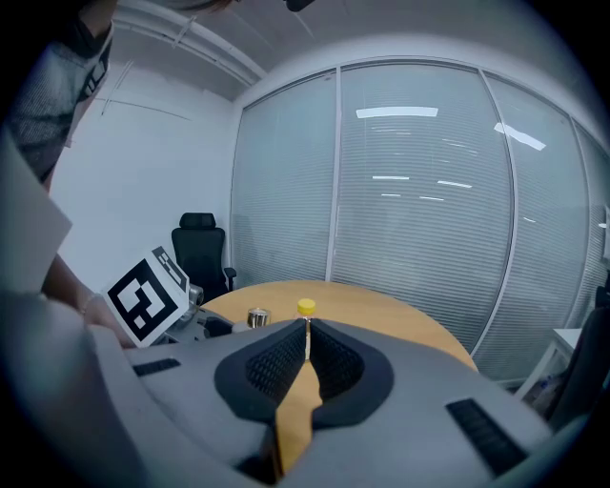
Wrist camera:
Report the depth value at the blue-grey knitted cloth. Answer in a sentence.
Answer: I'd need a view that shows the blue-grey knitted cloth, and this one doesn't.
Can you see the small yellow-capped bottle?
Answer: Yes.
